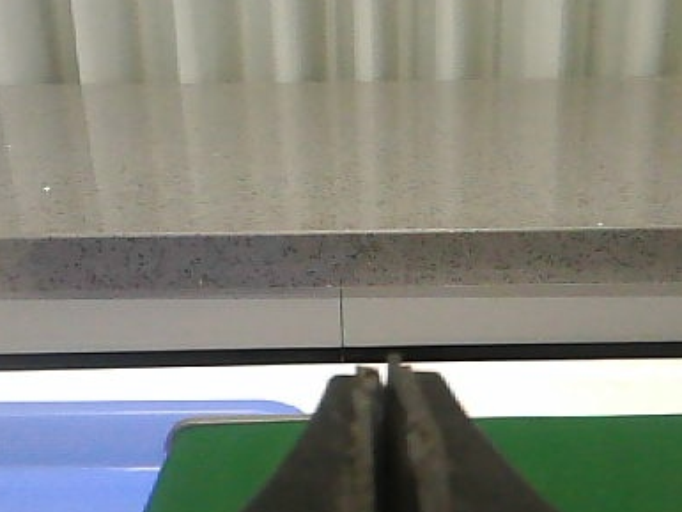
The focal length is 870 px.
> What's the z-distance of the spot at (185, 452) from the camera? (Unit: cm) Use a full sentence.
From the viewpoint of this photo, the spot at (185, 452) is 37.6 cm away.
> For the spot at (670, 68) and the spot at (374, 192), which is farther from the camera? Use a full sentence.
Comparing the spot at (374, 192) and the spot at (670, 68), the more distant object is the spot at (670, 68).
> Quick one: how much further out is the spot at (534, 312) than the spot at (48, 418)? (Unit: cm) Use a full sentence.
With the spot at (48, 418) set to zero depth, the spot at (534, 312) sits at 9.7 cm.
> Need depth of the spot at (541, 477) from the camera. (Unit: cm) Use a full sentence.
Along the camera's viewing axis, the spot at (541, 477) is 35.0 cm out.
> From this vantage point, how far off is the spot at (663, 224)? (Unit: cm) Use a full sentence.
Relative to the camera, the spot at (663, 224) sits at a depth of 55.1 cm.
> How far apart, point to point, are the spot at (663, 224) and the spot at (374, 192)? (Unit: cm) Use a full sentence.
The spot at (374, 192) lies at a distance from the spot at (663, 224) of about 20.4 cm.
